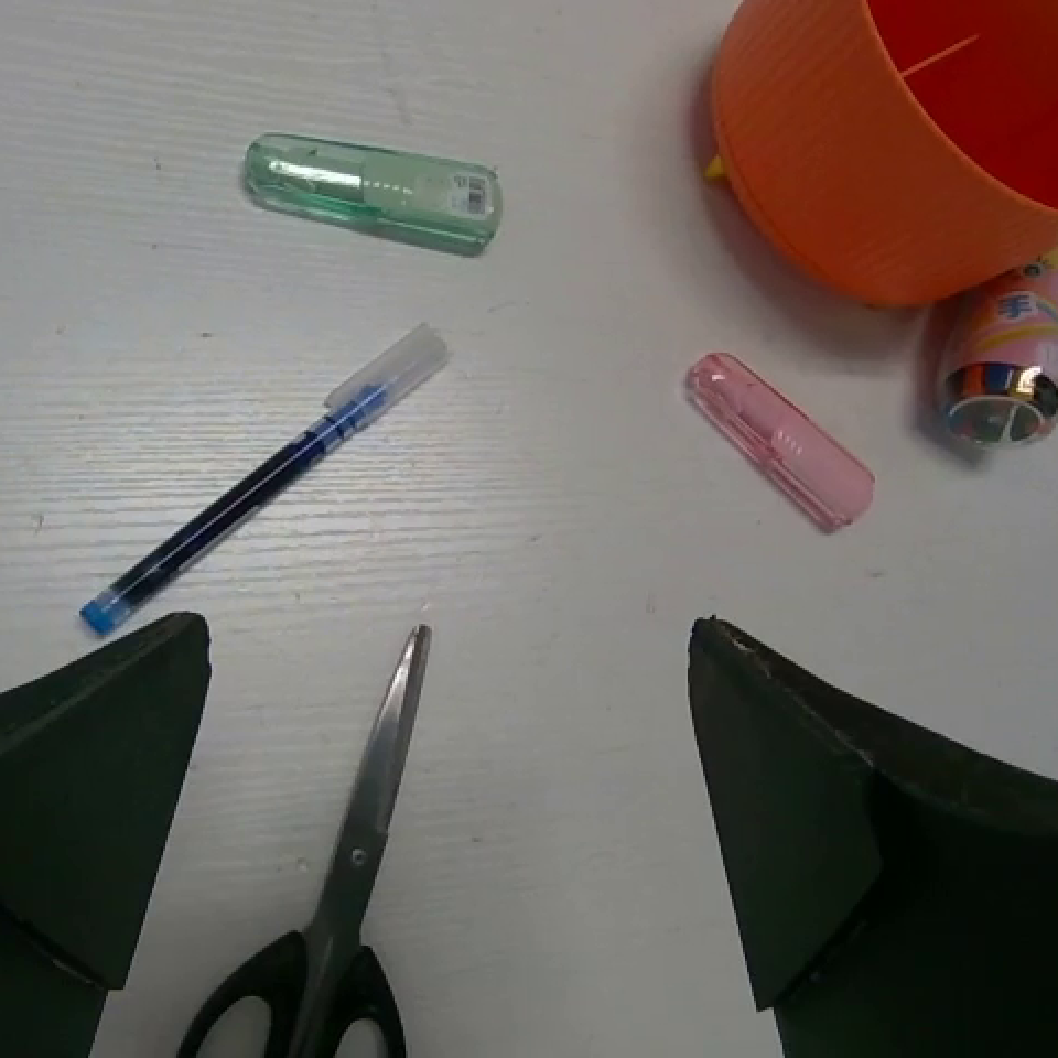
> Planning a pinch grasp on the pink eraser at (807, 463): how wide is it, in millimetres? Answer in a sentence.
The pink eraser at (807, 463) is roughly 27 millimetres across.
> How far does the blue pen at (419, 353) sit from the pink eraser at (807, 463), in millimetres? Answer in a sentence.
distance from the pink eraser at (807, 463) to the blue pen at (419, 353) is roughly 152 millimetres
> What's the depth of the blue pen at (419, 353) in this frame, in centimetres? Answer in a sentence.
Seen from the camera, the blue pen at (419, 353) lies at a depth of 28.7 centimetres.
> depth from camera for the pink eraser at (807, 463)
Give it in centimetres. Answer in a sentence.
Relative to the camera, the pink eraser at (807, 463) sits at a depth of 32.5 centimetres.
